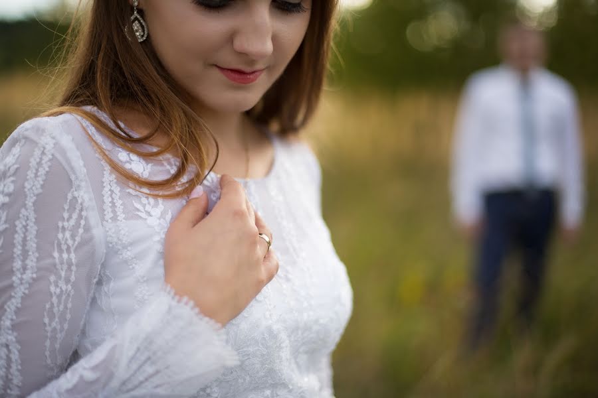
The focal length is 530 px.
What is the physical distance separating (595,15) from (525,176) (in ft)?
25.7

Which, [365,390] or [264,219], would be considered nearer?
[264,219]

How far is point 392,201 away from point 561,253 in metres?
1.88

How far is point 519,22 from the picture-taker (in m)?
4.09

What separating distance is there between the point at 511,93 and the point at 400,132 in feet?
10.0

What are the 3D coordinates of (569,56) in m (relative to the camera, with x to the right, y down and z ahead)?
(5.30, -2.81, 10.45)

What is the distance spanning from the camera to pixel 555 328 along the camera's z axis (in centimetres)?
376

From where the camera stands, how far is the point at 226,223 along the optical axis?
1.09m

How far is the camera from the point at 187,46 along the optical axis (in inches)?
43.6

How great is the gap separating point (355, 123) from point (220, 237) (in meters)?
5.80

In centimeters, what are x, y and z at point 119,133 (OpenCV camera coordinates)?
(-37, -14, 110)

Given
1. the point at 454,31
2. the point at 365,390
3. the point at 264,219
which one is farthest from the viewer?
the point at 454,31

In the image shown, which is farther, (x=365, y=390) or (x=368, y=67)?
(x=368, y=67)

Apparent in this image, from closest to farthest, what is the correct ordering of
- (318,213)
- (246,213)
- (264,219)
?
(246,213), (264,219), (318,213)

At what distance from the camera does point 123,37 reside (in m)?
1.17

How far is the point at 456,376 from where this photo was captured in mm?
3010

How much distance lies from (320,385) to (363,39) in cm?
1270

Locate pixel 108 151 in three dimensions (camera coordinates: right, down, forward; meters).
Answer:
(-0.38, -0.10, 1.07)

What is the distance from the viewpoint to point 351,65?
1260cm

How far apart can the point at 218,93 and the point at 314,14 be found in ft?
1.34

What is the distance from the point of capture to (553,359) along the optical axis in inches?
110

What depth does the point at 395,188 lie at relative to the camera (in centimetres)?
655

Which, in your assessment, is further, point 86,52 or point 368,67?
point 368,67
